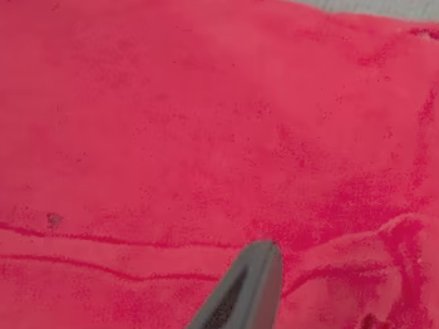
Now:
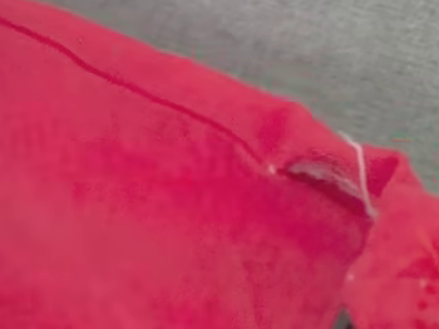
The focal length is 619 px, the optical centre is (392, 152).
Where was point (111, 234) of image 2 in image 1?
out of view
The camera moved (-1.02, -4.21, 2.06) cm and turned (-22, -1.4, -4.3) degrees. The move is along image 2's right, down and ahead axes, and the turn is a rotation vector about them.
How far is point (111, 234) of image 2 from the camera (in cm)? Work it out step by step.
Match in image 1: out of view, so can't triangulate
Depth ≈ 15.1 cm
